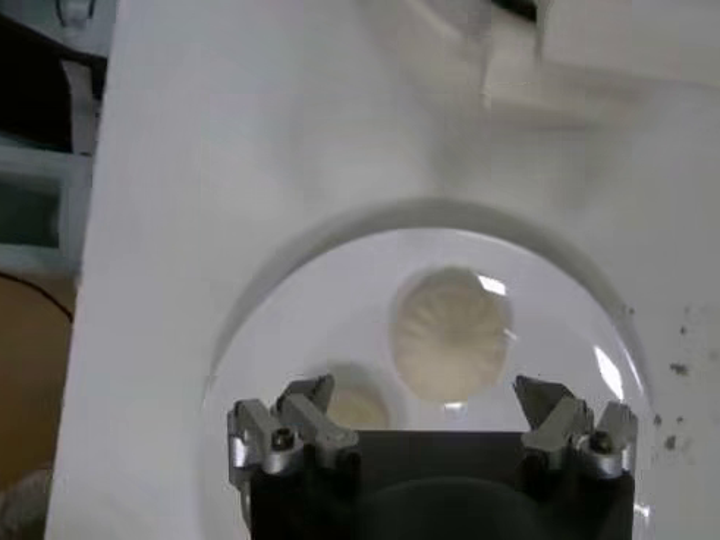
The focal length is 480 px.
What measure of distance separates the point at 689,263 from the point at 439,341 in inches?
7.91

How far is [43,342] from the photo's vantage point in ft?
3.37

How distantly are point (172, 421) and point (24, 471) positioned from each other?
2.995 feet

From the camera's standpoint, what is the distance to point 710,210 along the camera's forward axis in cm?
34.2

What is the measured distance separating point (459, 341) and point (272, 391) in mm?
137

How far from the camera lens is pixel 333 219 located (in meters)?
0.35

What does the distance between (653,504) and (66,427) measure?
0.43m

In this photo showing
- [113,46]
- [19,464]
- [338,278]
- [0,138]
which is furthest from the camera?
[19,464]

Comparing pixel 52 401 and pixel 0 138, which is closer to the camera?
pixel 0 138

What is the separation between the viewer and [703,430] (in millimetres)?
338

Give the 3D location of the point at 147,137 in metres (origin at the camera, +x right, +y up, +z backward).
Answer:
(-0.151, 0.095, -0.357)

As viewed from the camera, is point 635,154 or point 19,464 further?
point 19,464

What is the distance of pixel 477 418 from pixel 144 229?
275 mm

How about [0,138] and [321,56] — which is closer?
[321,56]

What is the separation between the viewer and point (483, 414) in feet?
1.12

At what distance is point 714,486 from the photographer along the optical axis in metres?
0.34

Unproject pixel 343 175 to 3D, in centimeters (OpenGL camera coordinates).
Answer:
(-1.1, 6.8, -35.1)

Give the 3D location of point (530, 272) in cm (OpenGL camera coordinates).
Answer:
(11.8, -0.2, -32.2)

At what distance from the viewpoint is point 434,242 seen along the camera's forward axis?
1.048 feet

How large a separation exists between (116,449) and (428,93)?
13.32 inches

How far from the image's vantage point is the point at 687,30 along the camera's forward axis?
5.96 inches

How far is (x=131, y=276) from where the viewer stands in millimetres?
354

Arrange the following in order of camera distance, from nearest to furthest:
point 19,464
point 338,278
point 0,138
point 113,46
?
point 338,278 → point 113,46 → point 0,138 → point 19,464
